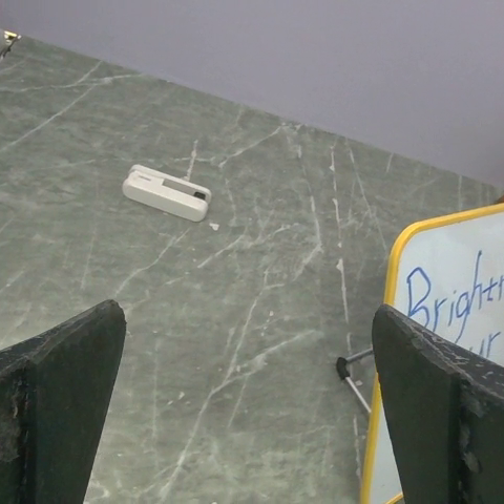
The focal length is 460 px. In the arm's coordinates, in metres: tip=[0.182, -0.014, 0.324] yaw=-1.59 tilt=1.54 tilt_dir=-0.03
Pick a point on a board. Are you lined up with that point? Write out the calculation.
Board: pixel (491, 265)
Spot straight below the gripper: (126, 485)
Error right in the picture ≈ 0.261 m
Error up in the picture ≈ 0.163 m
Picture right, in the arm's axes = (cos(yaw), sin(yaw)) = (cos(-1.59), sin(-1.59)) = (-0.019, -1.000)
Picture up, in the arm's axes = (-sin(yaw), cos(yaw)) = (1.000, -0.019)
Move = error right × picture right + error up × picture up = 0.261 × (-0.019, -1.000) + 0.163 × (1.000, -0.019) = (0.158, -0.264) m
New position = tip + move = (0.182, -0.014) + (0.158, -0.264) = (0.340, -0.278) m
Distance to move = √(0.158² + (-0.264)²) = 0.308 m
Lined up (within 0.02 m)? 0.308 ≥ 0.02, so no
